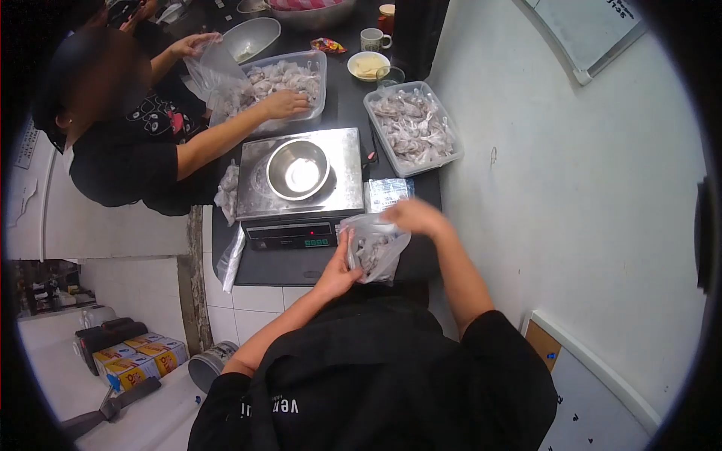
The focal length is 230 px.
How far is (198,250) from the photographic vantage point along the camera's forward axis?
1.39m

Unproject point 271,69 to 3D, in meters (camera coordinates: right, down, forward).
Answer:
(-0.295, -0.553, 0.581)

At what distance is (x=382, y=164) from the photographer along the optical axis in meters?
0.67

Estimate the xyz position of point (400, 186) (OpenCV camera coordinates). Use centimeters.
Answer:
(11.4, -14.0, 64.0)

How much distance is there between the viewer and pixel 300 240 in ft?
2.04

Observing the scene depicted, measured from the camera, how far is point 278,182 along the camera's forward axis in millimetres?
520

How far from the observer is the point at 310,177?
1.807 ft

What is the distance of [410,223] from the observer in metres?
0.40

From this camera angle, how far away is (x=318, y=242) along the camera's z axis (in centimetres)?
62.1

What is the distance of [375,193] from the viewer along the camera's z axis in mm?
648

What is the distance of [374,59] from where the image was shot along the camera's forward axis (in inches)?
25.31

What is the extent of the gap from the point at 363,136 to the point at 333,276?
1.522 feet

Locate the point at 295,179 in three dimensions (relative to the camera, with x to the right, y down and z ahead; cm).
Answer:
(-16.2, -14.0, 55.1)

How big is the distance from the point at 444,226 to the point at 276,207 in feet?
1.30

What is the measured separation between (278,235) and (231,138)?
0.29 m

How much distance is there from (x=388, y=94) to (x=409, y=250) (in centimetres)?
54.1

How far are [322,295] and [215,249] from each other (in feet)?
1.64
